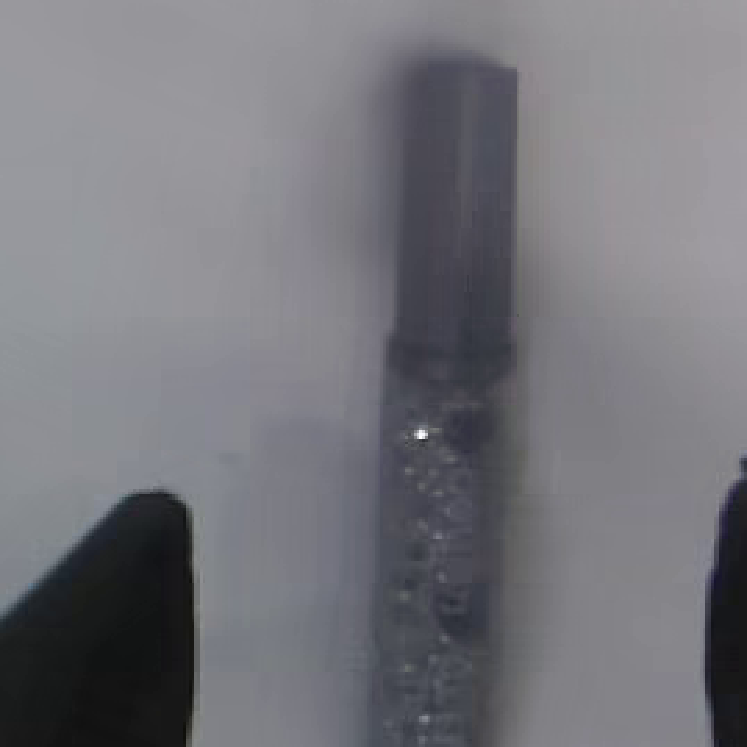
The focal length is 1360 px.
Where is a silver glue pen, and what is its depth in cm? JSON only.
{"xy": [445, 551], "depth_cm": 13.9}
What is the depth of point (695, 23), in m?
0.141
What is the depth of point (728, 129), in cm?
14.3
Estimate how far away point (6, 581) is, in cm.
15.0
